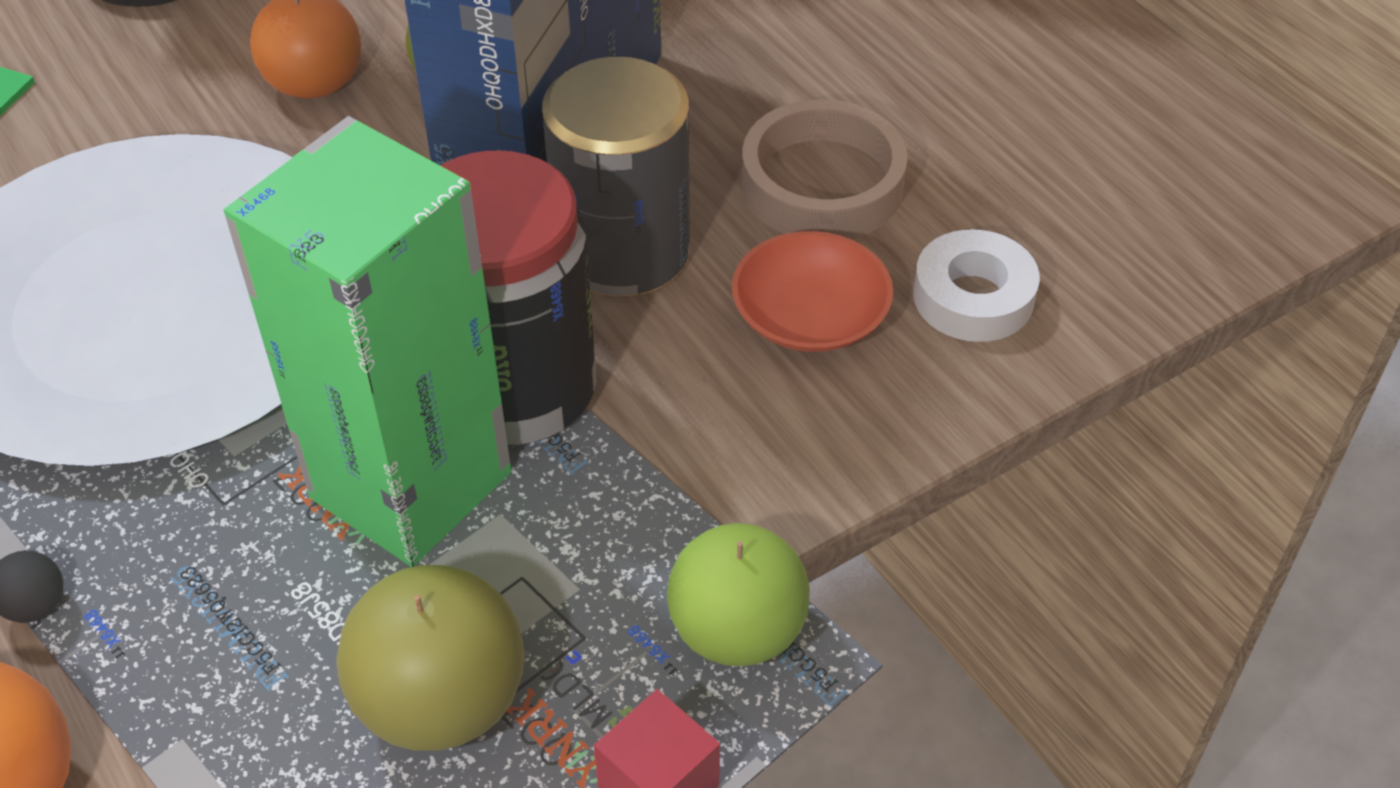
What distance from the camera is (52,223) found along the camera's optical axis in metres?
0.93

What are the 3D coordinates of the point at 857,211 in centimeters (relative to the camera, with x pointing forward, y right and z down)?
(92.3, 8.6, -10.0)

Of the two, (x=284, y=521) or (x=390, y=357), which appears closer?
(x=390, y=357)

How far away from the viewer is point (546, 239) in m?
0.75

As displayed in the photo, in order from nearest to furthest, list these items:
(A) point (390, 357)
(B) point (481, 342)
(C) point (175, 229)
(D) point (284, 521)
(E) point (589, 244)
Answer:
(A) point (390, 357) → (B) point (481, 342) → (D) point (284, 521) → (E) point (589, 244) → (C) point (175, 229)

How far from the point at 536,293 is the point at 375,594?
0.503 ft

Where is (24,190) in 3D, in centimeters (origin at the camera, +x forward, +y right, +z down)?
(93.8, -37.7, -11.3)

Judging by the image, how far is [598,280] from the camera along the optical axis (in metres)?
0.90

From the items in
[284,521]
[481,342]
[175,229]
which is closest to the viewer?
[481,342]

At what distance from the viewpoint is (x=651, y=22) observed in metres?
1.00

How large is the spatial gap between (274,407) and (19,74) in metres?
0.34

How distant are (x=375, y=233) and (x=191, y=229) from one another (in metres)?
0.32

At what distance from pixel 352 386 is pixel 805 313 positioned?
28.2 centimetres

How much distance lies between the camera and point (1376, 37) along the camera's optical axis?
0.92 metres

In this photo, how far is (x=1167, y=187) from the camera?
0.96 m

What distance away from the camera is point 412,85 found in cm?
102.4

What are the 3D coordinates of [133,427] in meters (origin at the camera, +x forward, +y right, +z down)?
(0.833, -0.281, 0.017)

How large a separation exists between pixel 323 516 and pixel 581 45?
28.6cm

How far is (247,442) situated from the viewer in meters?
0.84

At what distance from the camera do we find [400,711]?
684mm

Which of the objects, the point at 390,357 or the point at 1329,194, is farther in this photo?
the point at 1329,194

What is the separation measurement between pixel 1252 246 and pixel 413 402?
0.49m
